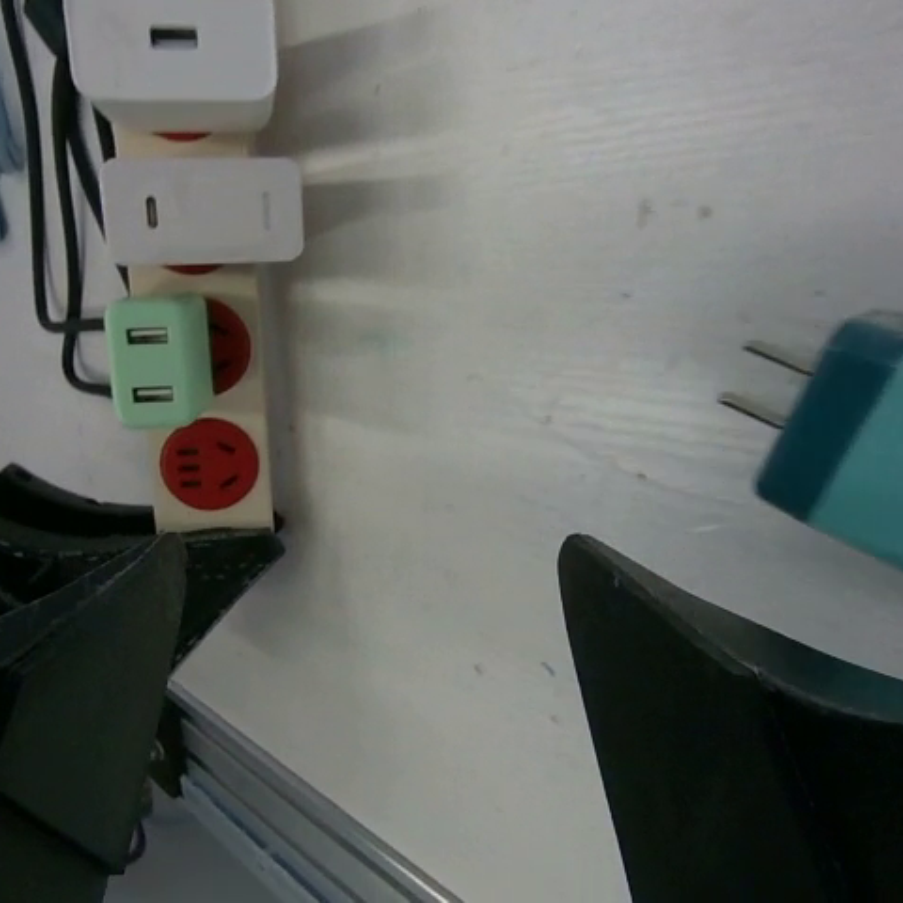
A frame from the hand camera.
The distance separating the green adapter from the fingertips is 10.7 cm.
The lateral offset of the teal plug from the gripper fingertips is 8.9 cm to the right.
